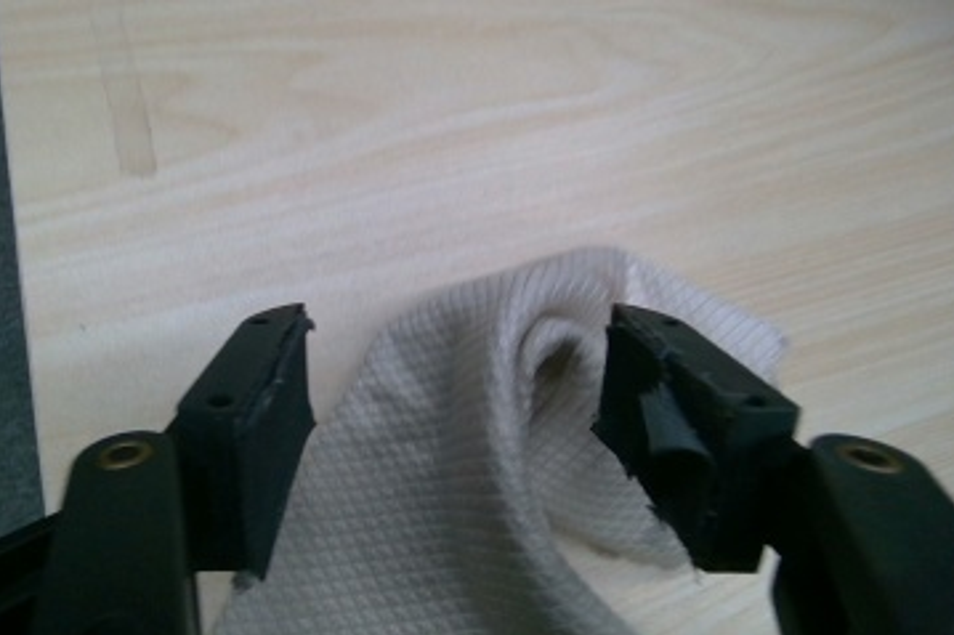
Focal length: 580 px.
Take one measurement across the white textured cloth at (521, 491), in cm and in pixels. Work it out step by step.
Actual size ≈ 8.7 cm
Endpoints: (344, 404), (671, 565)
Size in the image = √((671 - 344)² + (565 - 404)²) = 364 px
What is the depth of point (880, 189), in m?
0.182
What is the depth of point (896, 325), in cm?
16.7
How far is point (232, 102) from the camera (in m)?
0.163
